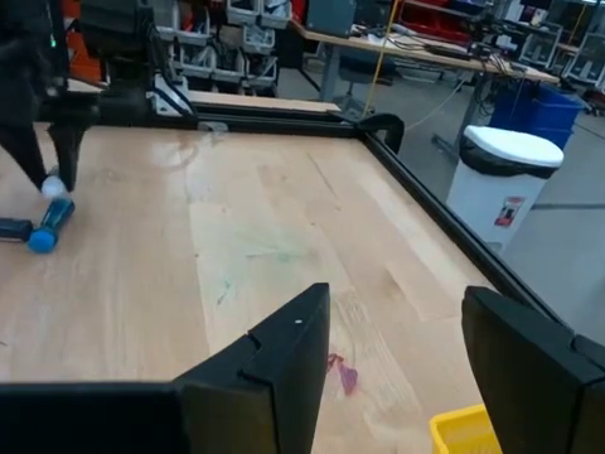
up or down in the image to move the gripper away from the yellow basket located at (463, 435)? up
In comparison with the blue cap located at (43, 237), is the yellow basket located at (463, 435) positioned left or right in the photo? right
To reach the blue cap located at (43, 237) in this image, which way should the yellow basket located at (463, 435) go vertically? up
